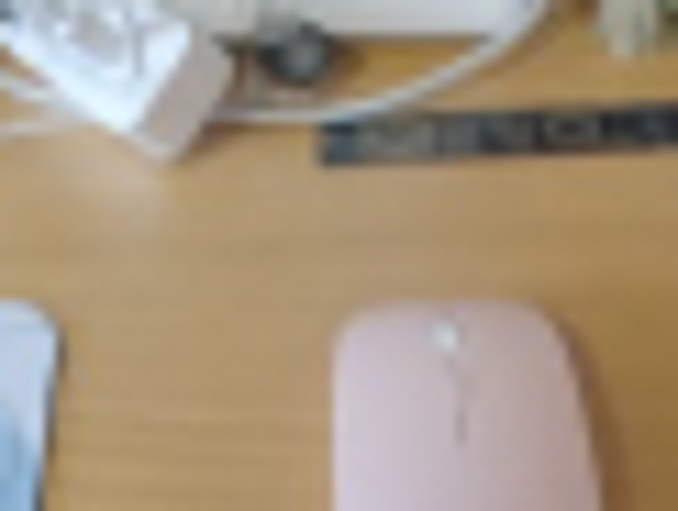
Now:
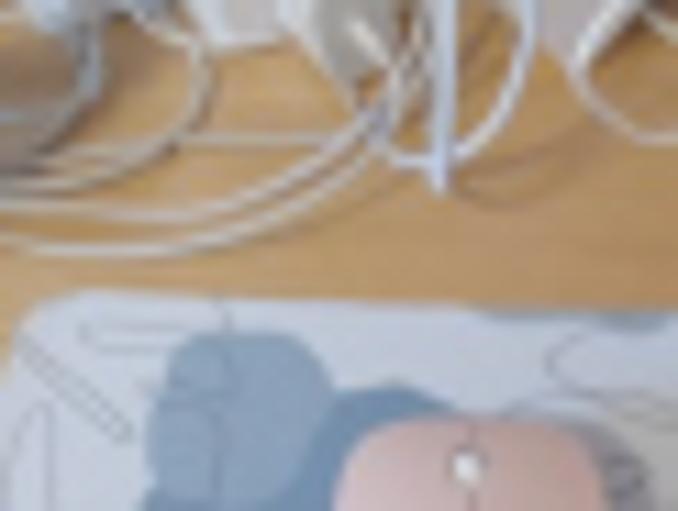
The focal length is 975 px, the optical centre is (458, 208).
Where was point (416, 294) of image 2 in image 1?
out of view
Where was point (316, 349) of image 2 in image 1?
out of view
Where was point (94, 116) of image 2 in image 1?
out of view
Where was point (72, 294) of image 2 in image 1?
out of view
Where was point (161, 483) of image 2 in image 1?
out of view
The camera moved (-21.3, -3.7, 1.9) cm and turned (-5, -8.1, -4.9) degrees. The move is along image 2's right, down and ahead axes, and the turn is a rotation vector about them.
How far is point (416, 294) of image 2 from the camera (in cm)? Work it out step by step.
Same point in image 1: out of view, so can't triangulate
Depth by eye ≈ 28.1 cm
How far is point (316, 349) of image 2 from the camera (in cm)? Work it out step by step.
Same point in image 1: out of view, so can't triangulate
Depth by eye ≈ 26.7 cm
